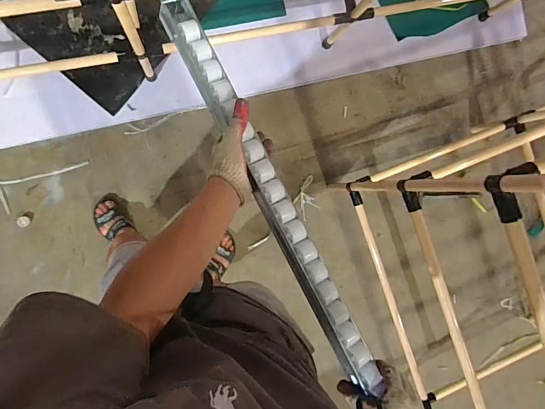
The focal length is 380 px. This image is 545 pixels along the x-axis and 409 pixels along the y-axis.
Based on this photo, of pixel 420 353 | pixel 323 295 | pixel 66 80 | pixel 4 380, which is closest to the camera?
pixel 4 380

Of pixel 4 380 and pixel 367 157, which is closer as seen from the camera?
pixel 4 380

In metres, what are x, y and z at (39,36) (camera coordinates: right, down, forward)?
(-0.789, -0.570, 1.251)

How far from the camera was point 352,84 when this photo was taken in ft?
4.94

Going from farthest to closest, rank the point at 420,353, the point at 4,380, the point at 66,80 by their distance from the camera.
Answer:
1. the point at 420,353
2. the point at 66,80
3. the point at 4,380

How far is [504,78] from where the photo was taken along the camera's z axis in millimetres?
1689

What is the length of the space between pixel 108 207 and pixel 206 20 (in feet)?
2.52

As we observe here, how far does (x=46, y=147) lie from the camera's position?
4.372ft

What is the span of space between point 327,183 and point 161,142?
65.4 cm

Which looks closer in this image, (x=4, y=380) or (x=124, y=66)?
(x=4, y=380)

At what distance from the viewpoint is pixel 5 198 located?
4.286ft

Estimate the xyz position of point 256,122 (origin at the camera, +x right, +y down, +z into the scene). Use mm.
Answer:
(-62, -319, 1476)

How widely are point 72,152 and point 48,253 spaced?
0.37m

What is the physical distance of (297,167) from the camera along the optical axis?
1524mm

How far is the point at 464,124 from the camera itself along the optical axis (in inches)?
64.30

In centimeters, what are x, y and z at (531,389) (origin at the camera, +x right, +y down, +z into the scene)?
(106.1, 75.5, 165.0)

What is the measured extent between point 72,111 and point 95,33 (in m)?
0.28

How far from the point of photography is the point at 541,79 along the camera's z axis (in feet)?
5.48

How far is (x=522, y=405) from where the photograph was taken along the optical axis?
5.512 feet

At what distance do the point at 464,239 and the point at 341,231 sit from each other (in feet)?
1.76

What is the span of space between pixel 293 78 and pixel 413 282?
94.3cm

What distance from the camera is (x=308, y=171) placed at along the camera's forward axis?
4.983 feet

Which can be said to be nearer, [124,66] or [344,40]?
[124,66]
